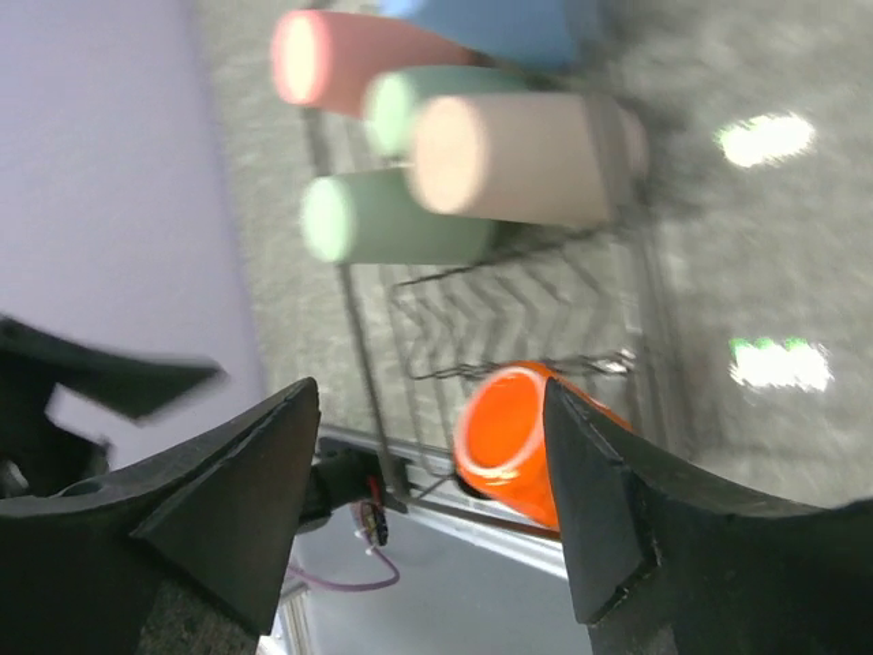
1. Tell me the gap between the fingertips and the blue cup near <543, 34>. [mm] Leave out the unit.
272
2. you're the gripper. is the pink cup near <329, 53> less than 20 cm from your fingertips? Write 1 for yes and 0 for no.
0
